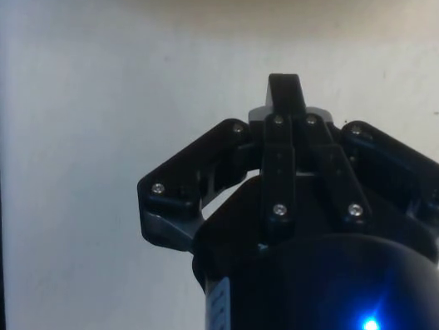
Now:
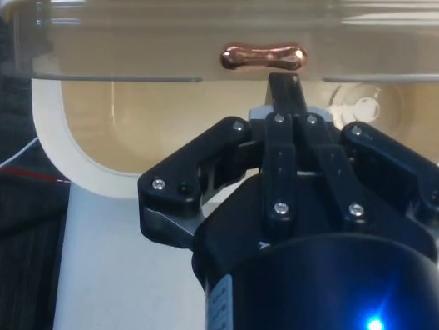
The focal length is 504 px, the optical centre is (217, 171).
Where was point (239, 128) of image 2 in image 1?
moved
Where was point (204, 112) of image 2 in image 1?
out of view
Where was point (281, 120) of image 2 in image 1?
moved
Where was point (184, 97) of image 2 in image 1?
out of view
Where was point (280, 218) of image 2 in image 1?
moved
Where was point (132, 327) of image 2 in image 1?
[92, 166]
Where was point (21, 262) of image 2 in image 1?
out of view
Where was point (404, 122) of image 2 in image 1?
out of view
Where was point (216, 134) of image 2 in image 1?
moved
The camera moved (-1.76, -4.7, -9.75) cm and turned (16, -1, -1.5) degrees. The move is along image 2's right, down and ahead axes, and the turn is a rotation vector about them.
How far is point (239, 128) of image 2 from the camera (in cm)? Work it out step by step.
Match in image 1: it moved, so can't triangulate
Depth ~ 18.9 cm
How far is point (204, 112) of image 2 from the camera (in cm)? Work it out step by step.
Match in image 1: out of view, so can't triangulate
Depth ~ 52.3 cm
